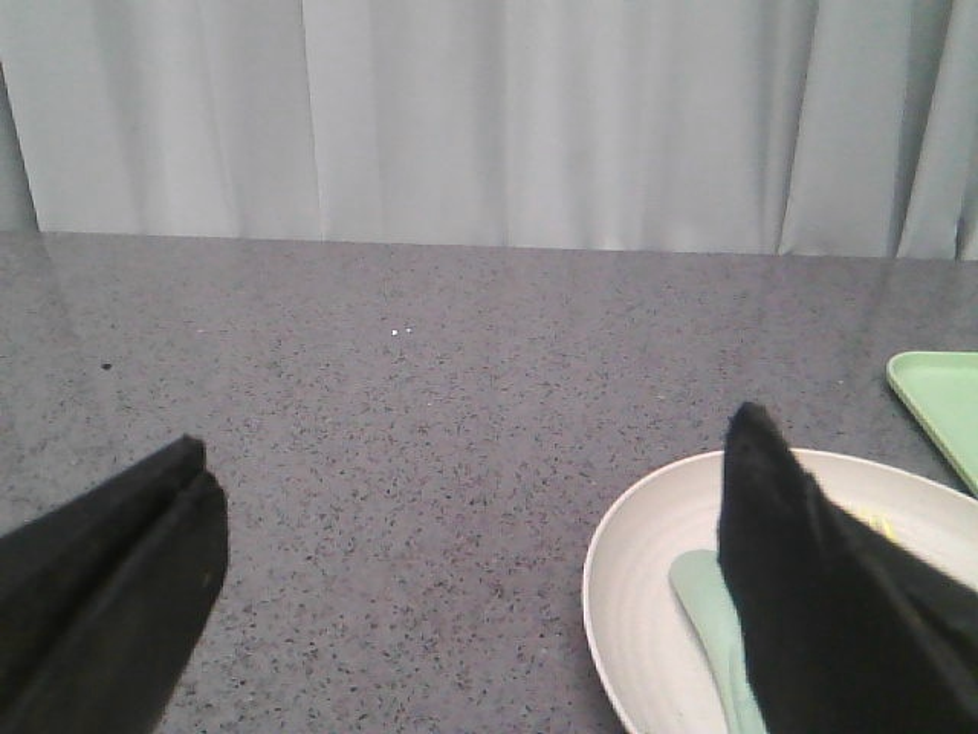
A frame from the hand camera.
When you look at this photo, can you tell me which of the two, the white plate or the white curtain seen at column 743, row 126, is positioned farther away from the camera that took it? Looks like the white curtain.
